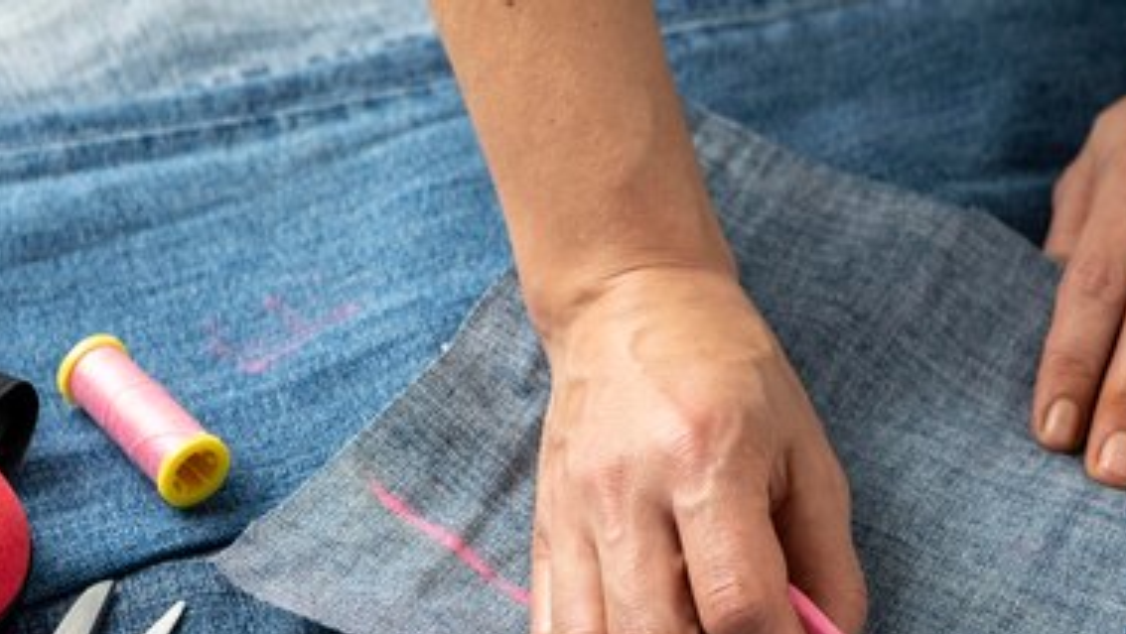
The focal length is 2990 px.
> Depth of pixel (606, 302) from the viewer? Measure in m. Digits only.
0.706
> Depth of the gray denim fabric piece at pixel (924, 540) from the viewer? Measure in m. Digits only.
0.716
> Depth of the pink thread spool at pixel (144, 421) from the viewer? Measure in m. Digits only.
0.713
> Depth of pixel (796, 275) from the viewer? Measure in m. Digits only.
0.758
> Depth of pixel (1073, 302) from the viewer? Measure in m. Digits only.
0.763
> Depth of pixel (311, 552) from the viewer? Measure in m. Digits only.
0.694
